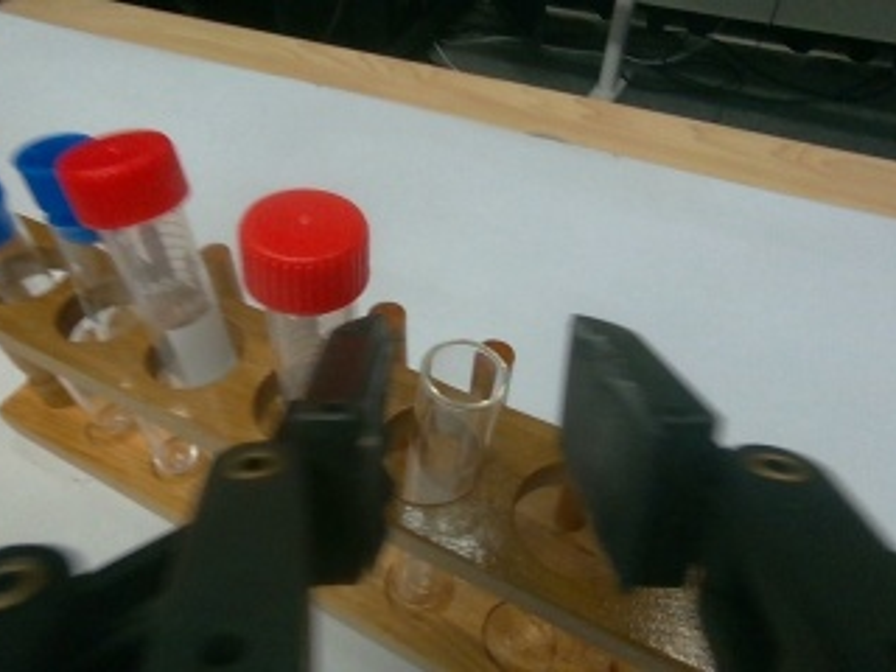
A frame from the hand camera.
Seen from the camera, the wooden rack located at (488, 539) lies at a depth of 4.4 in.
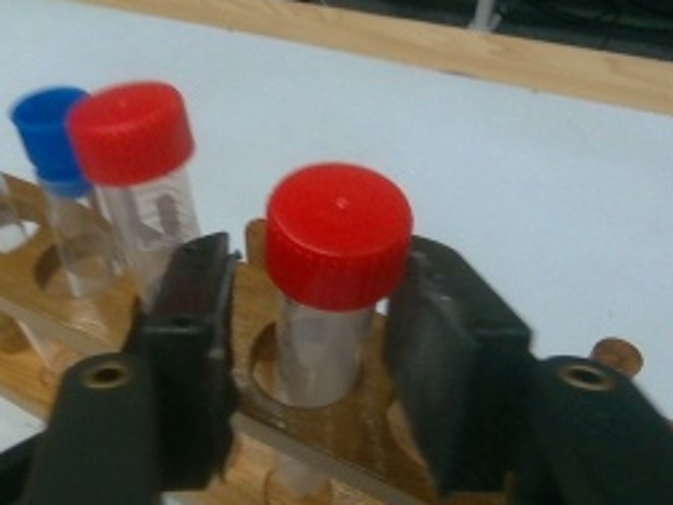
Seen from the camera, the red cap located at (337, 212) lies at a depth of 3.0 in.
